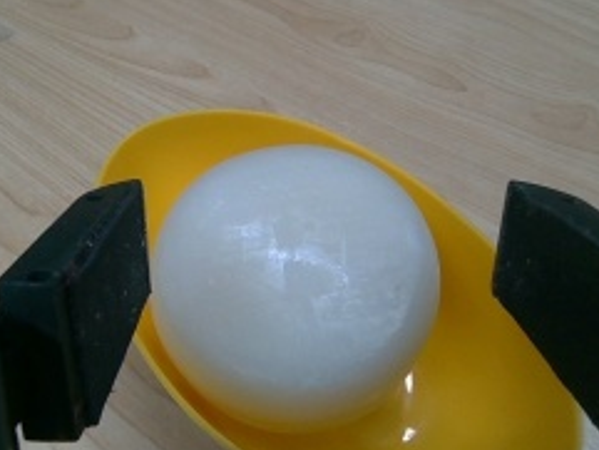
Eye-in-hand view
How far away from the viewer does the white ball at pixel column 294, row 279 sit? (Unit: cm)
11
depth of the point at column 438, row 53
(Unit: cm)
24
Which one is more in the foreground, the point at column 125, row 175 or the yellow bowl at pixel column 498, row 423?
yellow bowl at pixel column 498, row 423
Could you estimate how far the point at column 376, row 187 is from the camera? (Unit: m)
0.13
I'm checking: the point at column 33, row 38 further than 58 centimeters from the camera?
no
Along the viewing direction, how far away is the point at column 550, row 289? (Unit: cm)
9
